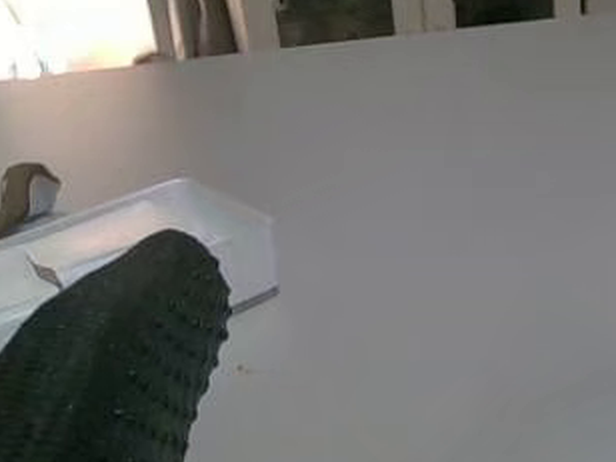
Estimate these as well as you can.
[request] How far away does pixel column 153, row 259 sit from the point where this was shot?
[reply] 90 mm
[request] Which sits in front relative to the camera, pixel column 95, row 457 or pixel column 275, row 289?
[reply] pixel column 95, row 457
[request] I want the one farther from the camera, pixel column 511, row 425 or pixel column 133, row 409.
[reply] pixel column 511, row 425
